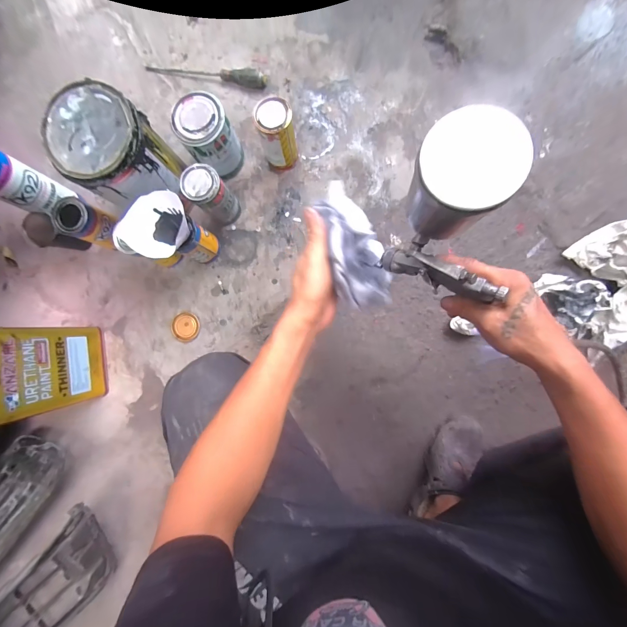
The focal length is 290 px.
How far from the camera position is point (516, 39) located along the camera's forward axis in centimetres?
62.6

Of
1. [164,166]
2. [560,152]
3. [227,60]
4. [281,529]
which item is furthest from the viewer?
[227,60]

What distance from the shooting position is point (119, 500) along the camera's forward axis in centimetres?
68.9

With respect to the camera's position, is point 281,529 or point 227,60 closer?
point 281,529

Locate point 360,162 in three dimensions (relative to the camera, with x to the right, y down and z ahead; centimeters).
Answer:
(10.5, -33.4, 65.8)

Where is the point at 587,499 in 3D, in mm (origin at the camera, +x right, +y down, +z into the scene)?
(270, 184, 290)

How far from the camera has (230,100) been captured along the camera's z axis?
0.690 meters

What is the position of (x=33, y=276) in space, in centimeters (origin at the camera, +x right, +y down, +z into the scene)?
(-67.3, -8.9, 70.7)

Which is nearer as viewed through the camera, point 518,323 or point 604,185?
point 518,323

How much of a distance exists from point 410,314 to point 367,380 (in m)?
0.176

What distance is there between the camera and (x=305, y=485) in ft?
1.355

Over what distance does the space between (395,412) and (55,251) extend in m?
0.876

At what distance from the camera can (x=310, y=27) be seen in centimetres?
68.3

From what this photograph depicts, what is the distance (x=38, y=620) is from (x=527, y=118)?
1.541 meters

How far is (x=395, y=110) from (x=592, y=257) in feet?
1.688

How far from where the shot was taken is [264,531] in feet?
1.150

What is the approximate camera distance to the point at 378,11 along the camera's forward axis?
670mm

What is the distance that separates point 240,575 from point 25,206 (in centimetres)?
76.0

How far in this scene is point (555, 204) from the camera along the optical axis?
0.616 metres

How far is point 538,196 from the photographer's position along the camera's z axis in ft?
2.039

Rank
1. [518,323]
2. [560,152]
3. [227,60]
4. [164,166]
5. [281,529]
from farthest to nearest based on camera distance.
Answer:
[227,60]
[560,152]
[164,166]
[281,529]
[518,323]

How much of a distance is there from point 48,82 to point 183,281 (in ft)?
1.971

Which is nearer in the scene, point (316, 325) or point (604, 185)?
point (316, 325)
